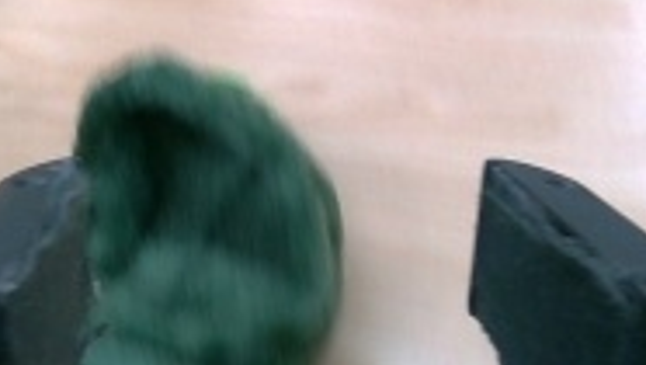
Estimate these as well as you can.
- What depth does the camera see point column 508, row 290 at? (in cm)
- Maybe 9.3 cm.
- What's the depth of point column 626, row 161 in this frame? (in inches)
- I'd say 9.7 in.
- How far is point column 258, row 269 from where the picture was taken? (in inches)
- Around 8.5 in.
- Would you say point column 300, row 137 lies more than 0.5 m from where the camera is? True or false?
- False
